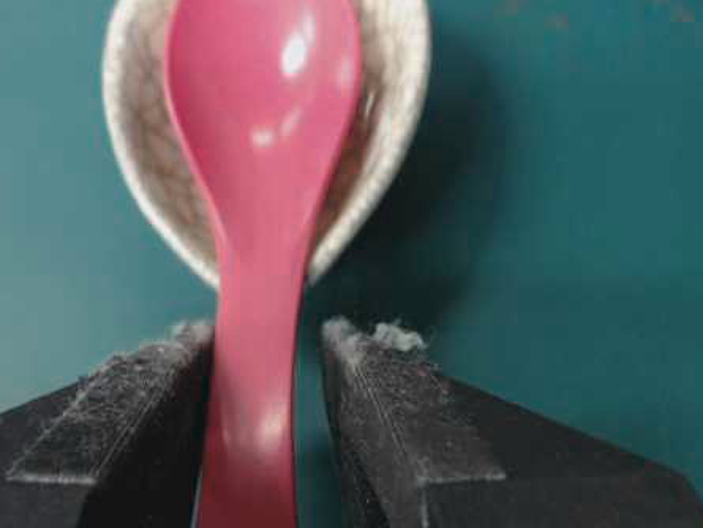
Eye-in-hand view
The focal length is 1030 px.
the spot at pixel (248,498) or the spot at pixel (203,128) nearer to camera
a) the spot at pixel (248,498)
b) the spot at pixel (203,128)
a)
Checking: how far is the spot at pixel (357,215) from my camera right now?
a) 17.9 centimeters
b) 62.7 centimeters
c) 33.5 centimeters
a)
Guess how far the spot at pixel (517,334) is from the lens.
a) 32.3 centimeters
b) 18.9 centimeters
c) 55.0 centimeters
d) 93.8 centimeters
b)
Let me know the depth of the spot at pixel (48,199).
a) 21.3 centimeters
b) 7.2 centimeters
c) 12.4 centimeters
a)
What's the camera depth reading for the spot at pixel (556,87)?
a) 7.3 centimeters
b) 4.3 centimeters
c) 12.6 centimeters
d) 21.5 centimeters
d)
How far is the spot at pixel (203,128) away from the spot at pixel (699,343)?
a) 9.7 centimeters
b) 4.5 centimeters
a)
